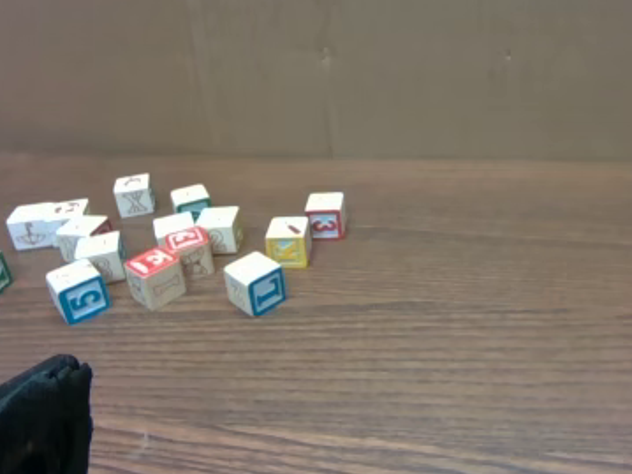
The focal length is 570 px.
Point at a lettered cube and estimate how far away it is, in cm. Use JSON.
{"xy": [289, 233], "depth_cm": 44.4}
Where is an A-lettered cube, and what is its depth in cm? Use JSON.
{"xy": [78, 293], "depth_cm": 40.2}
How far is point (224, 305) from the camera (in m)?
0.416
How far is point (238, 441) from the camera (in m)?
0.307
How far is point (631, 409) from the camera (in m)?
0.313
